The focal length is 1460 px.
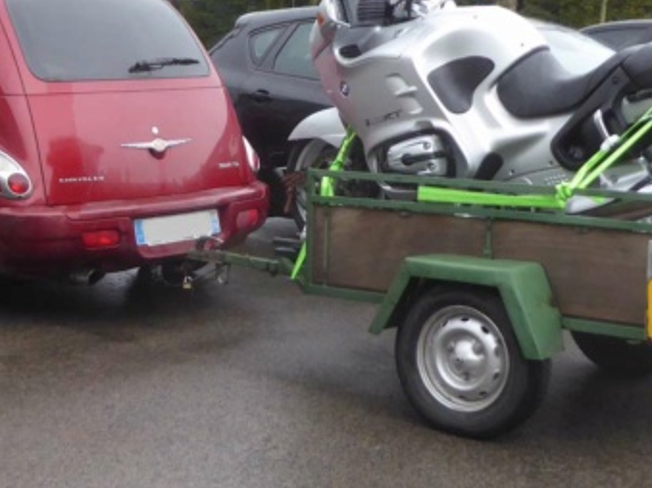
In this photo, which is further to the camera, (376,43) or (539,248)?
(376,43)

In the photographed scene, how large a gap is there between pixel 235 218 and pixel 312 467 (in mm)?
2451

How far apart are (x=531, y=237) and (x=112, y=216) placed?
7.72ft

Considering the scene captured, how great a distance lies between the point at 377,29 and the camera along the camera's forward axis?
7.01 metres

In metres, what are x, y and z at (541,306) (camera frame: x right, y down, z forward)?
(0.77, 0.22, 5.26)

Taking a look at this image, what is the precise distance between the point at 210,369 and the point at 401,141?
1.39 metres

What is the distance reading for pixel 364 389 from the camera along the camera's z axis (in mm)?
6280

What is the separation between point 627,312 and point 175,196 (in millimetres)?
2775

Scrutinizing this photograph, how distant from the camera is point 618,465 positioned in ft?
17.6

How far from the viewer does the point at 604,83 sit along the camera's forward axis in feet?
20.6

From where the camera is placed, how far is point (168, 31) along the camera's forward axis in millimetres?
7638

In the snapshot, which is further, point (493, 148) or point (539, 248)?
point (493, 148)

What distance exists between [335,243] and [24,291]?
8.93 feet

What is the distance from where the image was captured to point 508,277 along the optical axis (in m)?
5.21

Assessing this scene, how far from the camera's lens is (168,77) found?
7431mm

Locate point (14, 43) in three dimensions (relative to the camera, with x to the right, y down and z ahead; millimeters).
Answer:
(-1515, -978, 7012)

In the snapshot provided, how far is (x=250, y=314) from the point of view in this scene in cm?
770

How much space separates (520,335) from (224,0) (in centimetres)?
2792

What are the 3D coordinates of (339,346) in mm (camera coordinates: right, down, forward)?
(64, 495, 7044)

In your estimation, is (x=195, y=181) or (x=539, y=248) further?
(x=195, y=181)

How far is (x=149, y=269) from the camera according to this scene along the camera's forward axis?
7899 mm
